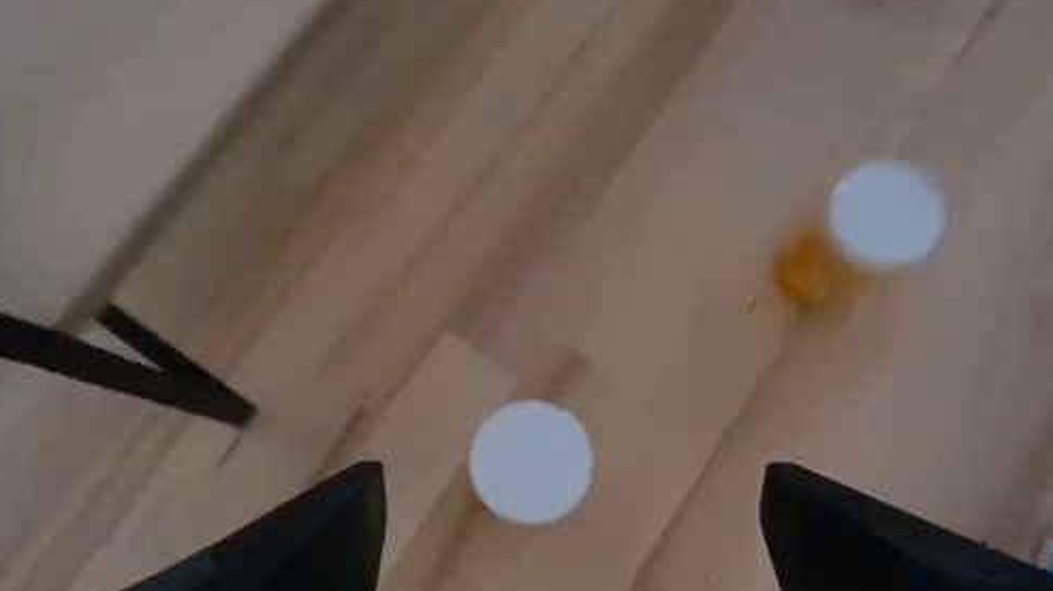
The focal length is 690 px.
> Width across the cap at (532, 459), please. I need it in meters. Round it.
It measures about 0.05m.
